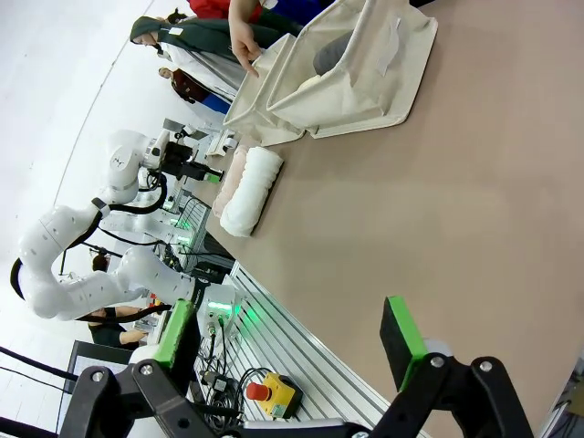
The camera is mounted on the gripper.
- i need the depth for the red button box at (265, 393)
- approx. 24.2 in
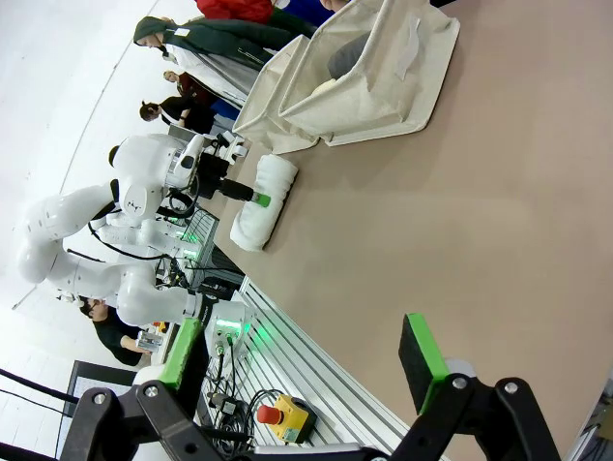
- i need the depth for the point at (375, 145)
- approx. 20.9 in
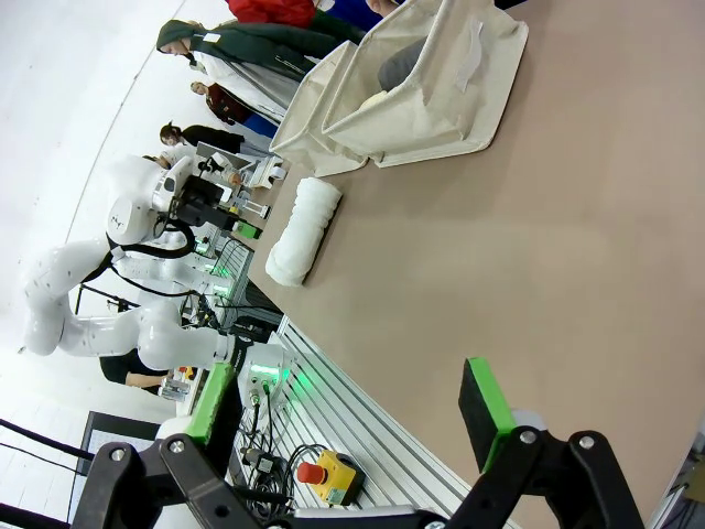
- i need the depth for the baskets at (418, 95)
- approx. 15.3 in
